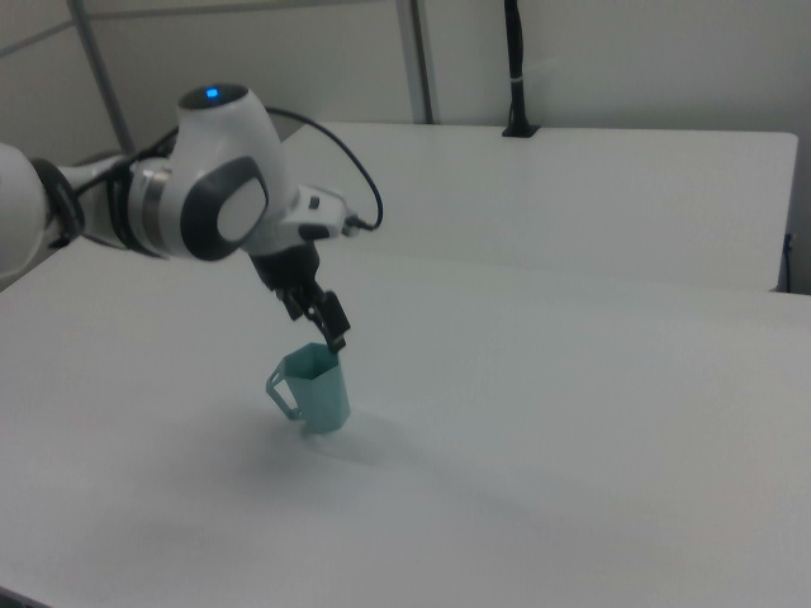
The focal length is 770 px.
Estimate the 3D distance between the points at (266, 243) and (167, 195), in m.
0.145
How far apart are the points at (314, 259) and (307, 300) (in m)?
0.050
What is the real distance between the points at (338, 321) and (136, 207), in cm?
28.7
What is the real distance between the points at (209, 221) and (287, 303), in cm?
29.6
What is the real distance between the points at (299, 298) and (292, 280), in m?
0.040
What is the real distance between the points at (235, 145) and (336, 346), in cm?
29.6
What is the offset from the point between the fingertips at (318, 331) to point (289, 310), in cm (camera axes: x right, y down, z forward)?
-3.9, -2.6, 1.2
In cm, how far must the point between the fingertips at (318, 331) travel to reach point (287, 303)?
5.4
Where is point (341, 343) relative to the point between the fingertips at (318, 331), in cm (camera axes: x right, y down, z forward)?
3.3, 1.4, -4.3
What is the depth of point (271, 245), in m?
0.824
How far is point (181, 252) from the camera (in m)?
0.717
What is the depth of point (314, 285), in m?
0.889
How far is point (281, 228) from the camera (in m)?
0.810
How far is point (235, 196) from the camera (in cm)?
71.5
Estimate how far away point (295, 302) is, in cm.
90.2
